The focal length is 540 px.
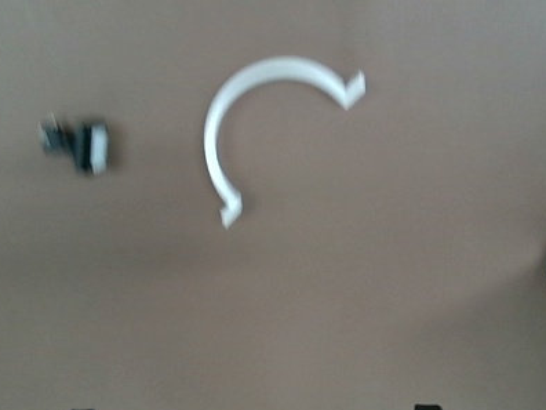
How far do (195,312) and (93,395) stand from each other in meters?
0.171

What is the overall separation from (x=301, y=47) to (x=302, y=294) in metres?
0.265

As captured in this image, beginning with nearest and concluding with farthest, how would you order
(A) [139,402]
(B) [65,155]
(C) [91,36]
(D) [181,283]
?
(C) [91,36] → (B) [65,155] → (D) [181,283] → (A) [139,402]

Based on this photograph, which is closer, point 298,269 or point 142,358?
point 298,269

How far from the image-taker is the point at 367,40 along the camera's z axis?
1.698 feet

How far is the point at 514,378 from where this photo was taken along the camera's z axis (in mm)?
616

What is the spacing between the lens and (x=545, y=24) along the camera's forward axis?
0.504 m

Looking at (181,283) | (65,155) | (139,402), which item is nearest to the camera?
(65,155)

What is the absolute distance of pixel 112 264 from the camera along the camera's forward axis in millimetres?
598

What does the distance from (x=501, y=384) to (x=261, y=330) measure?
0.960ft

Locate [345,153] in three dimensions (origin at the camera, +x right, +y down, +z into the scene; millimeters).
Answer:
(75, -52, 551)

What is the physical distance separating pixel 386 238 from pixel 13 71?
41.9 centimetres

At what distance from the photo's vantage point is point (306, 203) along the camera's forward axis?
568mm

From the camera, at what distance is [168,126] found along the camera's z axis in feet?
1.810

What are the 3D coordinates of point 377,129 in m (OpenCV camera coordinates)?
(0.106, -0.077, 0.541)

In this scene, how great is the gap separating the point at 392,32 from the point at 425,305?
297 mm

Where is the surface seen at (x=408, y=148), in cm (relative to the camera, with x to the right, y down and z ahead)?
(14.0, -5.8, 54.5)

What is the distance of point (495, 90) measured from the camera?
524 millimetres

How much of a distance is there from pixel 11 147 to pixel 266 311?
32.3 cm

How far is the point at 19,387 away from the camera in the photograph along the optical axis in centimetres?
64.7

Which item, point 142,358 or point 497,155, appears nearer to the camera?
point 497,155

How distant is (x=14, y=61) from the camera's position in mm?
539

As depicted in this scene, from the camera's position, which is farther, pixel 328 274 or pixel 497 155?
pixel 328 274
